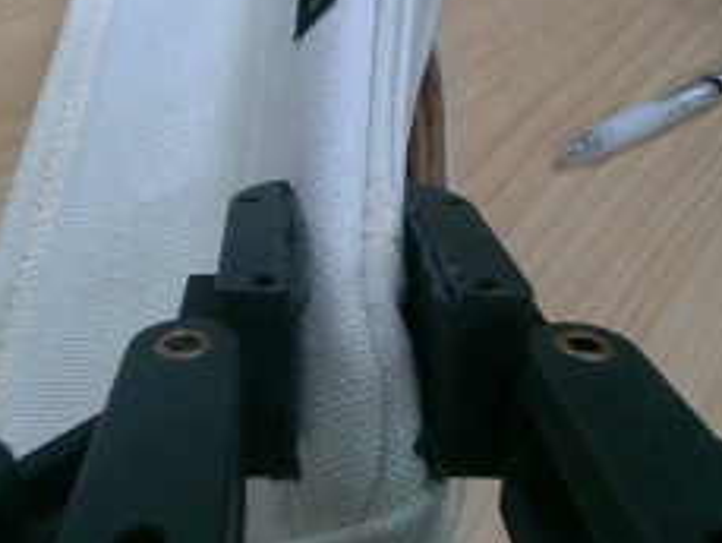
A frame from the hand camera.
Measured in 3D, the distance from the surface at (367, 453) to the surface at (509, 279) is 3 cm.
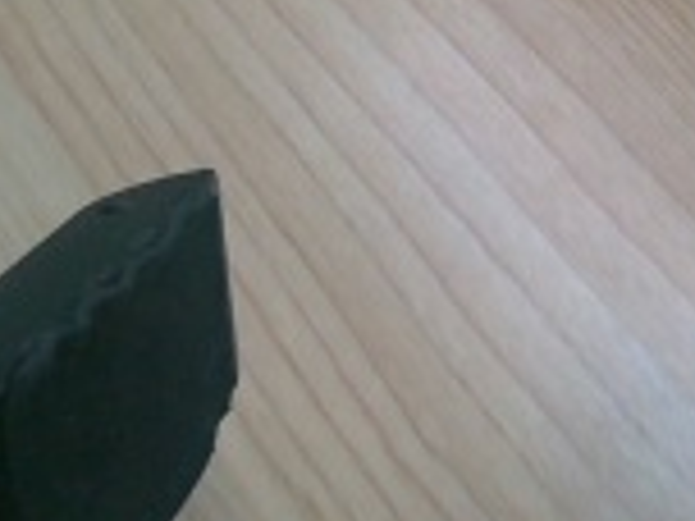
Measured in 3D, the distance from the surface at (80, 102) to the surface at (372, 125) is 5 cm.
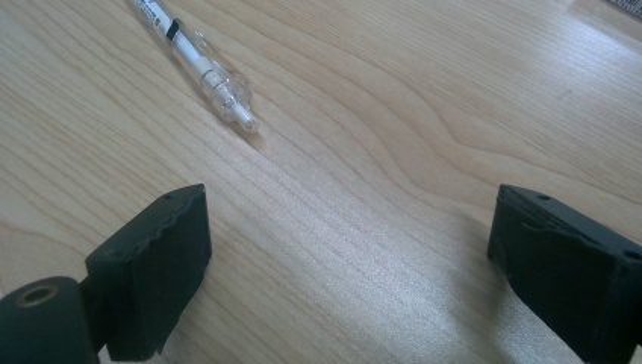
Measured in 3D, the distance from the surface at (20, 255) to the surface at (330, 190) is 10 cm.
